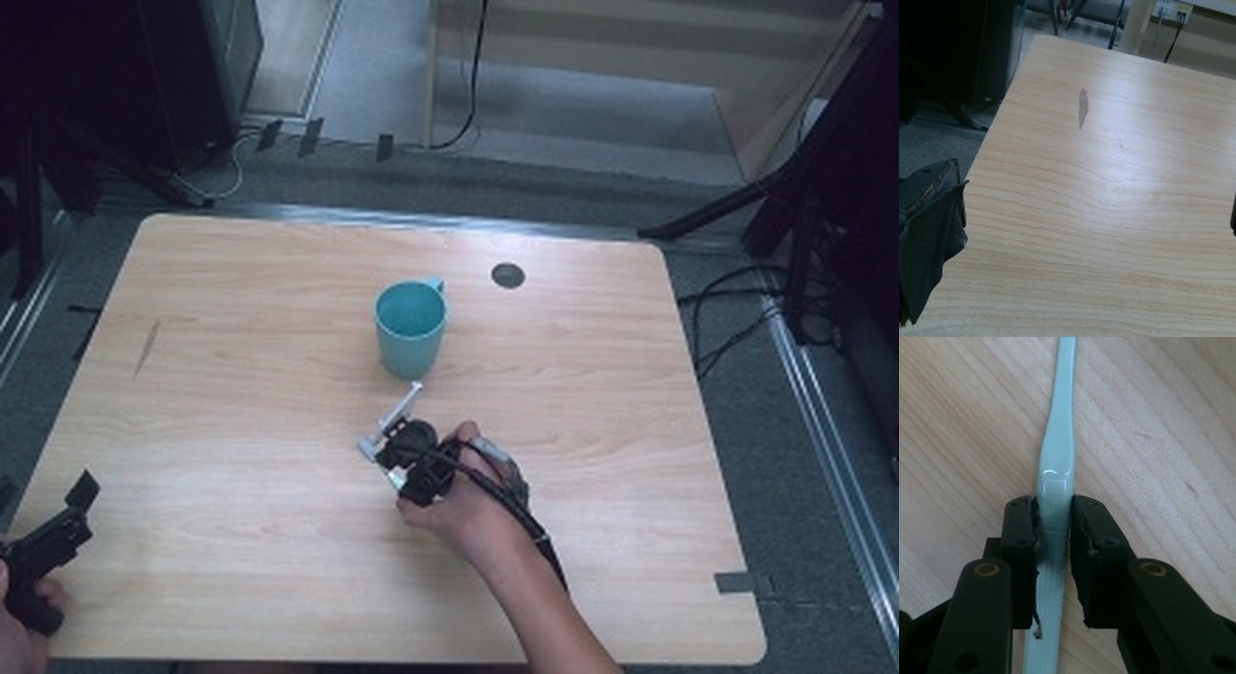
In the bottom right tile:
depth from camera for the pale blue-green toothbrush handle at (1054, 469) about 102 millimetres
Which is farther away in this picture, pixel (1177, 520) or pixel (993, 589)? pixel (1177, 520)
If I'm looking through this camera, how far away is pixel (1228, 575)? about 122 millimetres
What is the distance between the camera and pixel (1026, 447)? about 108 millimetres
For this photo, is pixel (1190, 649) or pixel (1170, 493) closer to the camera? pixel (1190, 649)
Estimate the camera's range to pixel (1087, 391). about 108 millimetres
